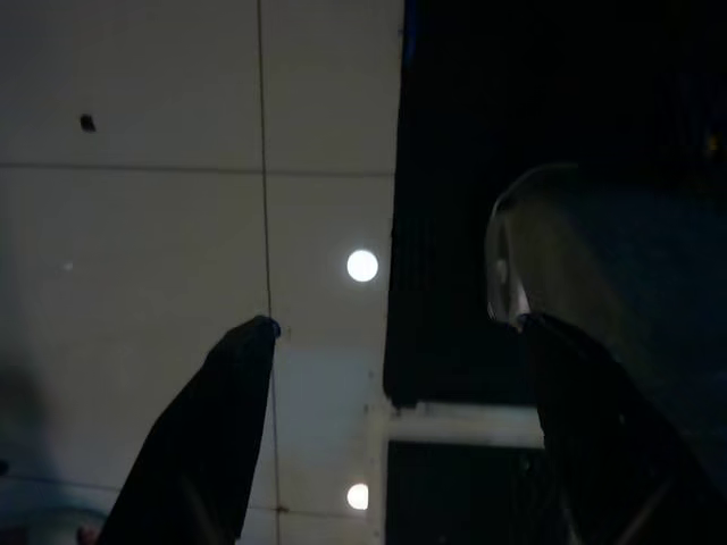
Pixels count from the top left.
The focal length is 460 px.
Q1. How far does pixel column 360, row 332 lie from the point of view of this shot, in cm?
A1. 63.6 cm

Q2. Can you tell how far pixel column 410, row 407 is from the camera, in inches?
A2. 25.5 in

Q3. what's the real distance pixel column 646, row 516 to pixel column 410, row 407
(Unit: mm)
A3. 603 mm

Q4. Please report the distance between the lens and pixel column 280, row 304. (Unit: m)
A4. 0.641 m

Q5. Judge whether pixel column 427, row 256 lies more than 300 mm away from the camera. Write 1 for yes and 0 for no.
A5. 1

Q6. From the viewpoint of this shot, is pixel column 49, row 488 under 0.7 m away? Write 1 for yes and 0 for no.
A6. 0

